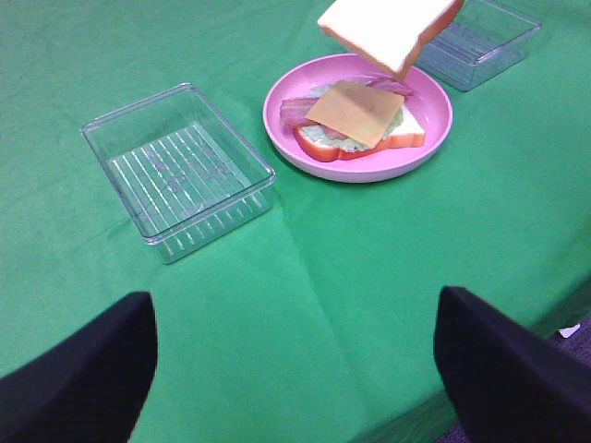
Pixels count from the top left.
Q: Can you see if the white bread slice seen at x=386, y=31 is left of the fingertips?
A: no
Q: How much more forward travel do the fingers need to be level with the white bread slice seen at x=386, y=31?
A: 33.2 centimeters
